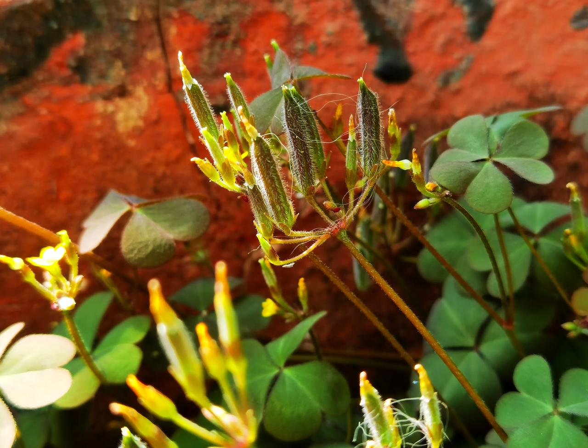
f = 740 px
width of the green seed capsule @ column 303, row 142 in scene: 0.4 centimetres
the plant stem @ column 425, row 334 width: 0.1 centimetres
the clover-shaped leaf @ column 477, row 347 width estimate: 1.9 centimetres
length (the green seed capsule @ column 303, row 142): 1.3 centimetres
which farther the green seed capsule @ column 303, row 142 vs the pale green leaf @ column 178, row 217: the pale green leaf
